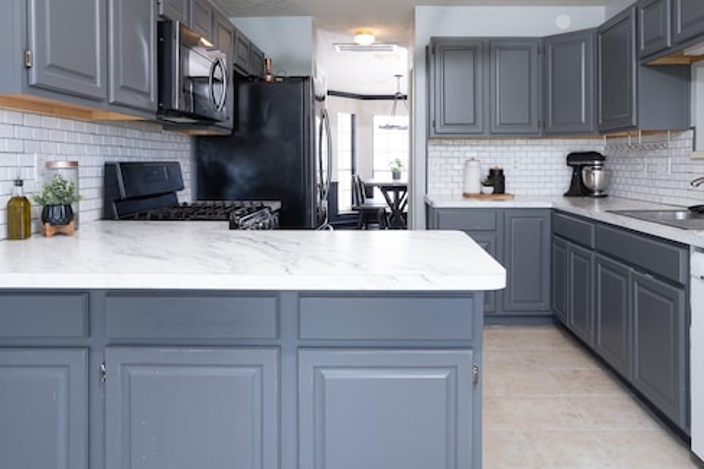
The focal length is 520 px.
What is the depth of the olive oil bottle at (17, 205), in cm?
190.4
